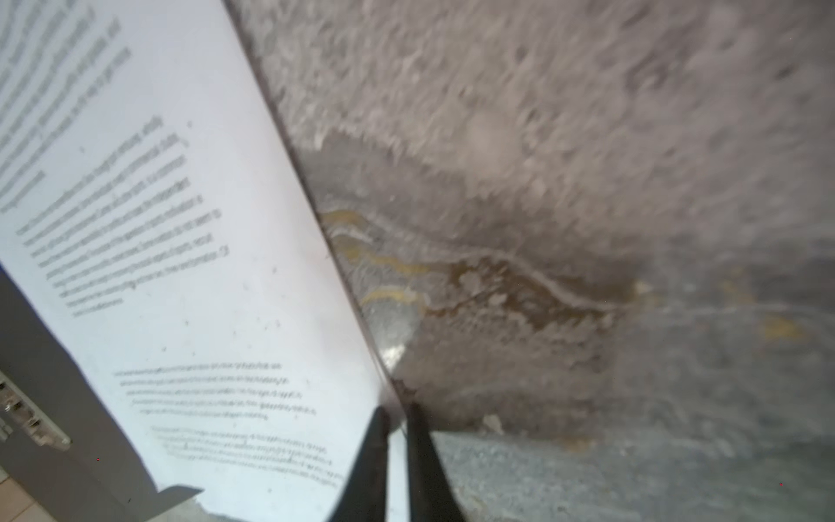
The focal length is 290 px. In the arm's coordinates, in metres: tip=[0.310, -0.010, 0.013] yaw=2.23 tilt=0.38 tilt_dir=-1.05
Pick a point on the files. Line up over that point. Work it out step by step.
Files: pixel (181, 316)
Going straight down, the gripper lands at: (397, 418)
Gap right in the image ≈ -0.092 m
Gap up in the image ≈ 0.015 m
Image right, in the arm's axes = (cos(yaw), sin(yaw)) = (cos(2.23), sin(2.23)) = (-0.612, 0.790)
Image up, in the arm's axes = (-sin(yaw), cos(yaw)) = (-0.790, -0.612)
Move = gap right · image right + gap up · image up = -0.092 · (-0.612, 0.790) + 0.015 · (-0.790, -0.612) = (0.044, -0.082) m
New position = tip + move = (0.310, -0.010) + (0.044, -0.082) = (0.354, -0.092) m
Distance to move = √(0.044² + (-0.082)²) = 0.093 m
Already lined up (within 0.02 m)? 0.093 ≥ 0.02, so no
